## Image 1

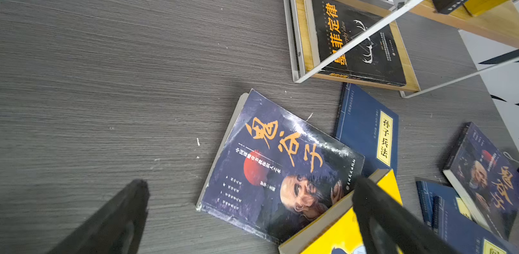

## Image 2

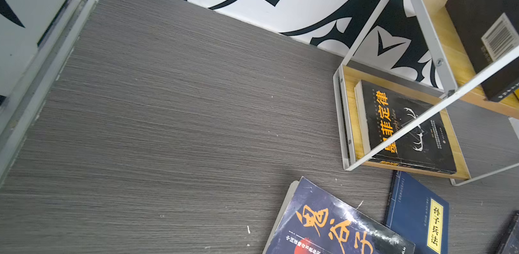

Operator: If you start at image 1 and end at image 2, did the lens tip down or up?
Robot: up
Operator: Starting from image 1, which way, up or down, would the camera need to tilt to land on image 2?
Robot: up
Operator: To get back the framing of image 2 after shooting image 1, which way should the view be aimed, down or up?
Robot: up
